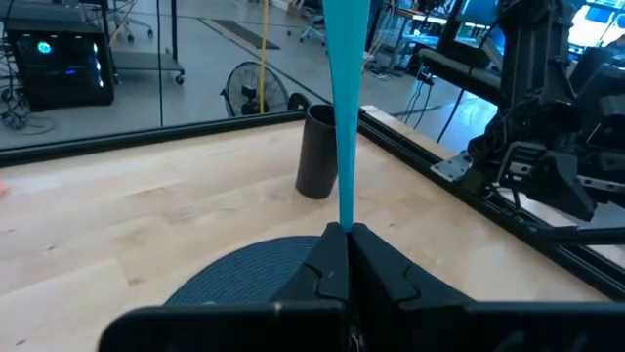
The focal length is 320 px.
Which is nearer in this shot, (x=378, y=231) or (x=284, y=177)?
(x=378, y=231)

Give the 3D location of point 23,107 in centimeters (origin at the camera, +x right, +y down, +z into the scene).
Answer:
(-192.1, -47.6, 206.6)

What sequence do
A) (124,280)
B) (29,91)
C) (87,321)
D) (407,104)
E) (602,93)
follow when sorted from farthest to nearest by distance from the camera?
(407,104) → (29,91) → (602,93) → (124,280) → (87,321)

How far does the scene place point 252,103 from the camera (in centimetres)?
194.7

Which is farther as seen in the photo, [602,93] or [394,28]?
[394,28]

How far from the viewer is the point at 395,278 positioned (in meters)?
0.067

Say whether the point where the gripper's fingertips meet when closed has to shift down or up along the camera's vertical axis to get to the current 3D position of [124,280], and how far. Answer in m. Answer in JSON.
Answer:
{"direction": "down", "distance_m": 0.084}

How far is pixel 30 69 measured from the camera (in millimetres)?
1991

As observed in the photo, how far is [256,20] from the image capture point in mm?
5605

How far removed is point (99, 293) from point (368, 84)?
164.96 inches

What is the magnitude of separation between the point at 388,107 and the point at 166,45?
8.417 feet

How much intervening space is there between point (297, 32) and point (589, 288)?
5.938 meters

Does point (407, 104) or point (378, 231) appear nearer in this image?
point (378, 231)

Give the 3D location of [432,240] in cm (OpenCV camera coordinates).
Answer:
(18.0, 9.3, 48.4)

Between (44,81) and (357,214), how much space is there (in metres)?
2.520

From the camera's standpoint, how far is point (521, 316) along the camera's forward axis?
0.114ft

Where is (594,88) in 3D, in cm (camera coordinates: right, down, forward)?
(34.2, -11.1, 38.3)

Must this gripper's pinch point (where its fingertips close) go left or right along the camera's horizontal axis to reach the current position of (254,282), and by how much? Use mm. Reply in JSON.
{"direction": "left", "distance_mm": 77}

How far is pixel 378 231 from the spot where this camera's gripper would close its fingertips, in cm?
37.7

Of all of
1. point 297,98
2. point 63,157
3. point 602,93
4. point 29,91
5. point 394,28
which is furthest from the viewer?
point 394,28

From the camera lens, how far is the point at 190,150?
53.1 centimetres

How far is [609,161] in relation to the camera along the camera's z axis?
342mm

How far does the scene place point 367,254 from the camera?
0.263 ft

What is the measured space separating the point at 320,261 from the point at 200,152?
503 mm

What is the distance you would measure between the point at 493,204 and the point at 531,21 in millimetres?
313

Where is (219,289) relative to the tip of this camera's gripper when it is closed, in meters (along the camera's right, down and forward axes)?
(-0.111, 0.098, 0.224)

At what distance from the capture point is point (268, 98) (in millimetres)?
1885
